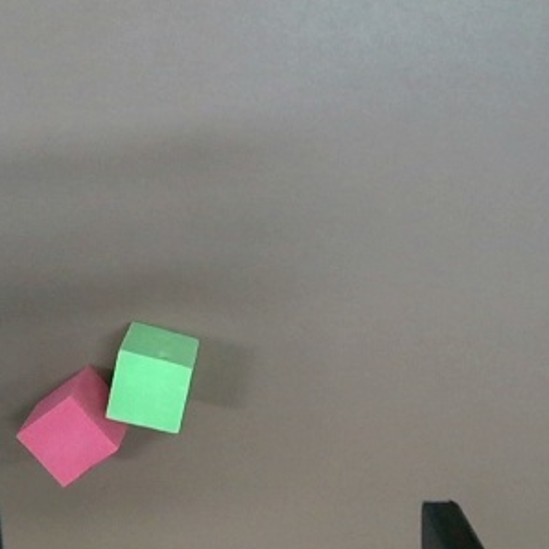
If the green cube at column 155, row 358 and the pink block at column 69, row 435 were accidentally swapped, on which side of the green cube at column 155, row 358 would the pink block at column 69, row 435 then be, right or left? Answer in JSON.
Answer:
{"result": "right"}
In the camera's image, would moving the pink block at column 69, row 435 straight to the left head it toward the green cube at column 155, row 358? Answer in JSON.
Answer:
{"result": "no"}
